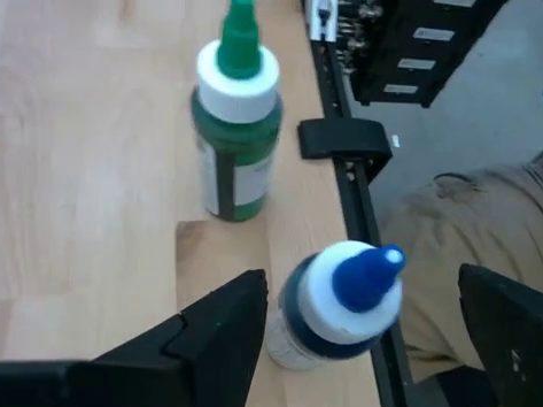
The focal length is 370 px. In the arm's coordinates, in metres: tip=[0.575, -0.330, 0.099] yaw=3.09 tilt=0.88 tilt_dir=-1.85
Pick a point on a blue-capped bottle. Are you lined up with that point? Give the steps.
Blue-capped bottle: pixel (340, 298)
Spot straight below the gripper: (304, 329)
Gap right in the image ≈ -0.011 m (measured parallel to the ground, though from here the point appears right of the landing spot)
Gap up in the image ≈ -0.012 m (measured parallel to the ground, though from here the point appears above the landing spot)
Image right, in the arm's axes = (cos(yaw), sin(yaw)) = (cos(3.09), sin(3.09)) = (-0.999, 0.052)
Image up, in the arm's axes = (-sin(yaw), cos(yaw)) = (-0.052, -0.999)
Move = gap right · image right + gap up · image up = -0.011 · (-0.999, 0.052) + (-0.012) · (-0.052, -0.999) = (0.012, 0.011) m
Target = tip + move = (0.575, -0.330) + (0.012, 0.011) = (0.587, -0.319) m
Length of the move = √(0.012² + 0.011²) = 0.016 m
Lined up (within 0.02 m)? 0.016 < 0.02, so yes
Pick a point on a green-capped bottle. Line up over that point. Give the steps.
Green-capped bottle: pixel (235, 97)
Spot straight below the gripper: (304, 329)
Gap right in the image ≈ -0.043 m
Gap up in the image ≈ 0.048 m
Image right, in the arm's axes = (cos(yaw), sin(yaw)) = (cos(3.09), sin(3.09)) = (-0.999, 0.052)
Image up, in the arm's axes = (-sin(yaw), cos(yaw)) = (-0.052, -0.999)
Move = gap right · image right + gap up · image up = -0.043 · (-0.999, 0.052) + 0.048 · (-0.052, -0.999) = (0.040, -0.050) m
Target = tip + move = (0.575, -0.330) + (0.040, -0.050) = (0.615, -0.380) m
Length of the move = √(0.040² + (-0.050)²) = 0.064 m
Lined up to begin with (within 0.02 m)? 0.064 ≥ 0.02, so no
